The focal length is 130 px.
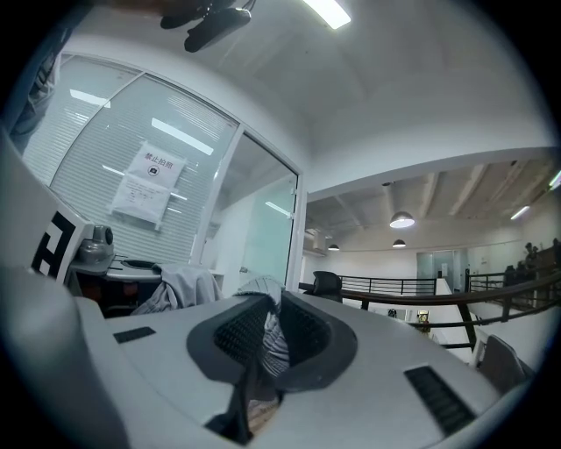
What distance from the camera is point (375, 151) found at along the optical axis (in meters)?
1.187

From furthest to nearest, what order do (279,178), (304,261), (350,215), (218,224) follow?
(304,261)
(350,215)
(279,178)
(218,224)

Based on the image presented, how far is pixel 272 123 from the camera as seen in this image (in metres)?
1.367

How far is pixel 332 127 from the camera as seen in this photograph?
5.743 ft

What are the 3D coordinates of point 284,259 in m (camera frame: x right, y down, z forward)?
(0.059, 0.358, 1.427)

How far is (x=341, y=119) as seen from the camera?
164.8cm

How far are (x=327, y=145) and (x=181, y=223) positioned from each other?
208.8cm

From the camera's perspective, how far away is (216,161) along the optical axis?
0.892 meters

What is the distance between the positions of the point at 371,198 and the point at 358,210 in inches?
33.87

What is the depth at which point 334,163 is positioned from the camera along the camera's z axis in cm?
158.1

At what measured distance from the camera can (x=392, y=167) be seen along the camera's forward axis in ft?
3.340

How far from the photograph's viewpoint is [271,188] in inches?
55.10

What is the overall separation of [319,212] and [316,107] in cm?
398.8

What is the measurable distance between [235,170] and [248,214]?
1.366 feet

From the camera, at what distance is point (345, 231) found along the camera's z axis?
6.614 m

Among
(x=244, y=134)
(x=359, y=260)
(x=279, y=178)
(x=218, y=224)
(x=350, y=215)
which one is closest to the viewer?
(x=218, y=224)

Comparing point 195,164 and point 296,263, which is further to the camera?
point 296,263

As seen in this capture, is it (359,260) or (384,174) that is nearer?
(384,174)

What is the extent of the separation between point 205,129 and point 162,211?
2.358ft

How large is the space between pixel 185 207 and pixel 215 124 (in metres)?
0.751

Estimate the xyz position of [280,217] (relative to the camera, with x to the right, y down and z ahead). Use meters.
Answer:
(0.021, -0.107, 1.472)

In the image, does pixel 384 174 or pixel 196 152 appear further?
pixel 384 174

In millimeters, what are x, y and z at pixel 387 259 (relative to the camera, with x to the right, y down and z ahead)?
(4949, 1479, 4944)
